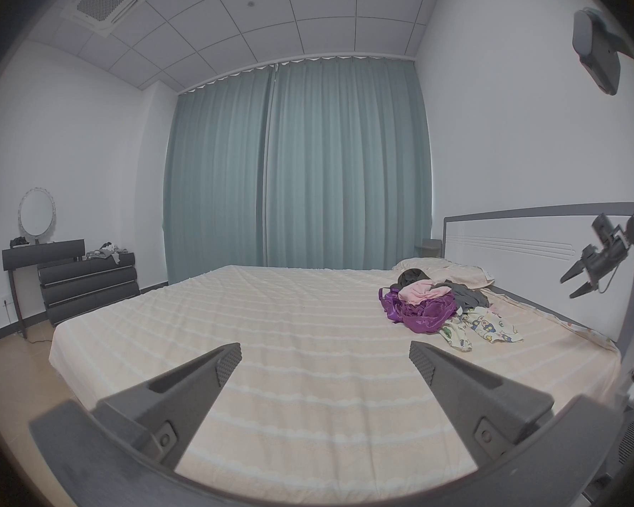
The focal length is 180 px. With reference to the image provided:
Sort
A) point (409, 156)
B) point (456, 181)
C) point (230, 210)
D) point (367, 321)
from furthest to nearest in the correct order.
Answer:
point (230, 210) → point (409, 156) → point (456, 181) → point (367, 321)

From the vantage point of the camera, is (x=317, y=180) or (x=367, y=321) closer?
(x=367, y=321)

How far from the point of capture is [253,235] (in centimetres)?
190.3

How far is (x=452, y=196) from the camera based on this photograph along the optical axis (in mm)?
1272

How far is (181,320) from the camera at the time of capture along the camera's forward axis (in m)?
0.568

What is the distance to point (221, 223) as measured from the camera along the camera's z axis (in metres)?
1.940

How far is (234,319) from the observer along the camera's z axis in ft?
2.024

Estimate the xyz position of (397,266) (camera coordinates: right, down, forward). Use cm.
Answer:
(67.8, 10.6, 147.2)

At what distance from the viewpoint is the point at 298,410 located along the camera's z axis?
265mm

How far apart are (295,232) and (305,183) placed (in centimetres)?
50.5

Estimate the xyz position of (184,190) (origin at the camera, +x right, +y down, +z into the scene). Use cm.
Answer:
(-166.3, -78.6, 196.4)

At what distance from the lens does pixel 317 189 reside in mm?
1777

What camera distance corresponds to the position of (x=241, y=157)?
6.006 ft

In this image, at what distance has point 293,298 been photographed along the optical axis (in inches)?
33.06

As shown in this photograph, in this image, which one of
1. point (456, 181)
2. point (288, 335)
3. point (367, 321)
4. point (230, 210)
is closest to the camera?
point (288, 335)

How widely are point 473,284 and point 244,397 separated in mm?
1159

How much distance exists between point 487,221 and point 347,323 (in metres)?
1.058

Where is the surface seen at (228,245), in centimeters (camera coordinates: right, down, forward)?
(-98.5, -9.0, 195.5)

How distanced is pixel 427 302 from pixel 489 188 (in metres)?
0.913

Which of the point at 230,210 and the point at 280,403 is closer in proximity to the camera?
the point at 280,403

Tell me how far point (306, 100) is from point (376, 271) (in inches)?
76.37

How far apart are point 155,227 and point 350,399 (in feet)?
9.194

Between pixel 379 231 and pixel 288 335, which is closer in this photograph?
pixel 288 335
